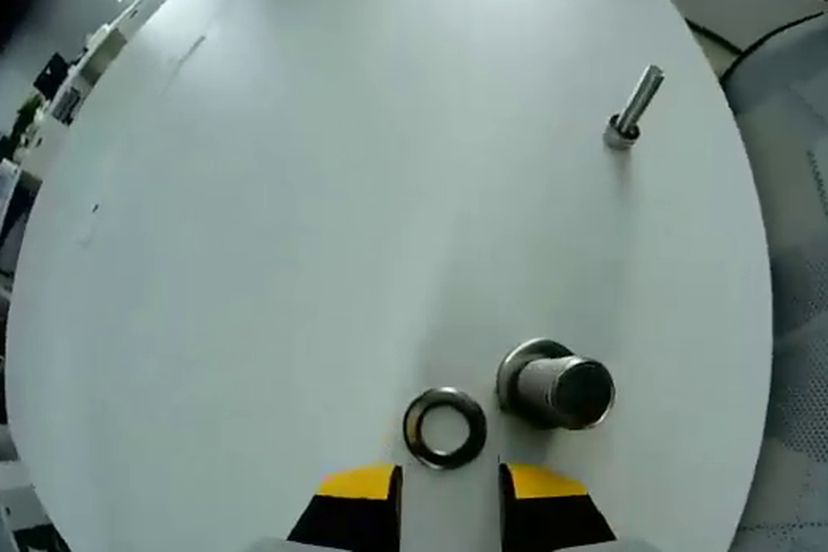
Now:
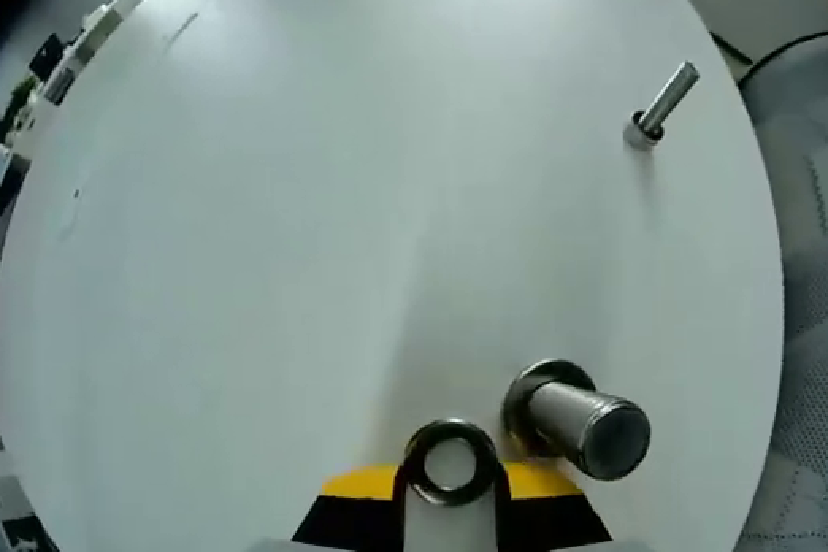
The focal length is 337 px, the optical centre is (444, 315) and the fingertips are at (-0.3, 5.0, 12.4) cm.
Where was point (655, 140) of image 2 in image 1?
[633, 140]
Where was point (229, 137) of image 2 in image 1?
[242, 152]
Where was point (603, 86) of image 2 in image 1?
[584, 93]
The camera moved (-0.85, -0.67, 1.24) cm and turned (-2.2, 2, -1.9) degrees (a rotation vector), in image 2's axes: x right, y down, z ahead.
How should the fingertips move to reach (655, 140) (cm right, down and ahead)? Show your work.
Same point in image 1: (633, 140)
Lens distortion: too large to triangulate
Depth ≈ 13.1 cm
Right of the camera ≈ 10.9 cm
Down from the camera ≈ -9.1 cm
From the fingertips = (right, down, depth) - fingertips = (10.9, -9.1, 13.1) - (-0.3, 5.0, 12.4) = (11.2, -14.1, 0.7) cm
Between the fingers? no
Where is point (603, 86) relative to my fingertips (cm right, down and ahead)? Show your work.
Same point in image 1: (584, 93)
Lens distortion: too large to triangulate
Depth ≈ 14.9 cm
Right of the camera ≈ 9.4 cm
Down from the camera ≈ -13.6 cm
From the fingertips = (right, down, depth) - fingertips = (9.4, -13.6, 14.9) - (-0.3, 5.0, 12.4) = (9.7, -18.6, 2.5) cm
Between the fingers? no
